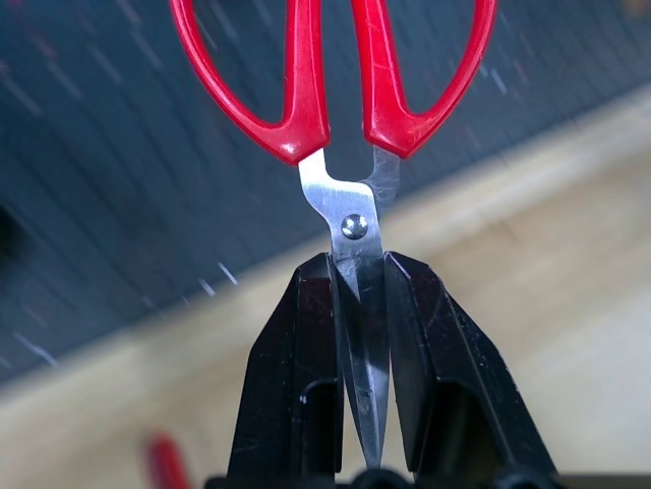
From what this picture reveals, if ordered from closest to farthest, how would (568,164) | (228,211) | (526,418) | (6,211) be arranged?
1. (526,418)
2. (6,211)
3. (228,211)
4. (568,164)

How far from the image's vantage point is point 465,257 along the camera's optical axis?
0.348 metres

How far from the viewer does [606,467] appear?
0.223 m

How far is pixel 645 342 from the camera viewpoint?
0.869 ft

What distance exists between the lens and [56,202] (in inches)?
10.35

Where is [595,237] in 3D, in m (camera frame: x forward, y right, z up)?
(0.335, 0.229, 0.007)

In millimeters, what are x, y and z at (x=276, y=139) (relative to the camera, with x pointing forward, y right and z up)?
(96, -12, 26)

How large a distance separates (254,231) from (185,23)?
0.254 m

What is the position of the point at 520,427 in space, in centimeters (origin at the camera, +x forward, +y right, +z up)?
(6.0, 2.9, -2.7)

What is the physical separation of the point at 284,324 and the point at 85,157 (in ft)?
0.790

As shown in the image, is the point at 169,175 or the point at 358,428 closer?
the point at 358,428

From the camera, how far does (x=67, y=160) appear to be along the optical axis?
0.820 feet

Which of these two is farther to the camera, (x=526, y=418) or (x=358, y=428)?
(x=358, y=428)

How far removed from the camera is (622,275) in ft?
0.999

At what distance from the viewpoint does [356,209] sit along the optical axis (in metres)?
0.098

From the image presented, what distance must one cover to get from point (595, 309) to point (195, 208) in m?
0.307

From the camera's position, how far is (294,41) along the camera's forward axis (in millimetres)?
93

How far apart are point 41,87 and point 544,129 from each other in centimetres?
43.7

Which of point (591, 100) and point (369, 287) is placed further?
point (591, 100)

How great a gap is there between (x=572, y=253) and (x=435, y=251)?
0.110 m

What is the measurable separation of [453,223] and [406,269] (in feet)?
1.013

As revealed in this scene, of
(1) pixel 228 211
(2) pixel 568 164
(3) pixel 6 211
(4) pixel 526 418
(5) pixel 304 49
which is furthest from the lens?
(2) pixel 568 164

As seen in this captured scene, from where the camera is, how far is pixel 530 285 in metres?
0.316
